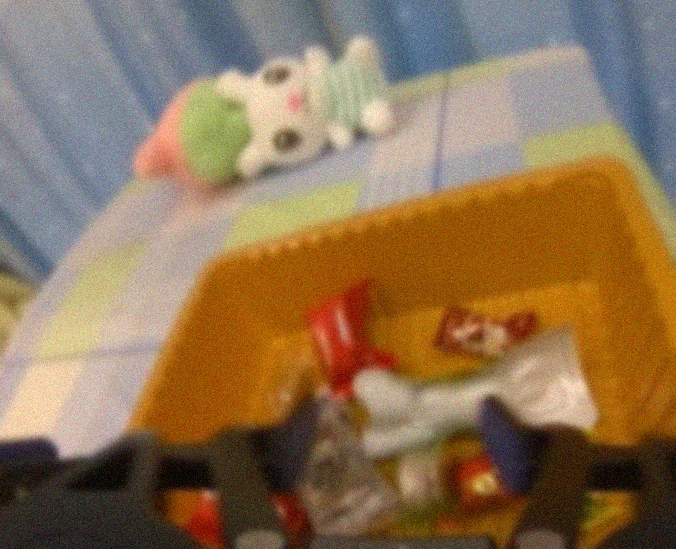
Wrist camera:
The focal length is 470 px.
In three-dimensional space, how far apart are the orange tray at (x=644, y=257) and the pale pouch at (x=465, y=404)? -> 10.3 cm
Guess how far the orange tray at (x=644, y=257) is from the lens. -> 16.6 cm
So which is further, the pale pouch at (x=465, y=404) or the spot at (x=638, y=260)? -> the pale pouch at (x=465, y=404)
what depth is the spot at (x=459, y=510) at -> 18.7 cm
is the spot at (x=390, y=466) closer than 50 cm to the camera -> yep
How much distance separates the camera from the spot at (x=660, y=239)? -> 16.7 cm
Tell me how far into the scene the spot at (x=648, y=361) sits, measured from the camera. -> 15.9 cm
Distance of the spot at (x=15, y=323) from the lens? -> 125.3 cm
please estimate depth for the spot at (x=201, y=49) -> 74.6 cm
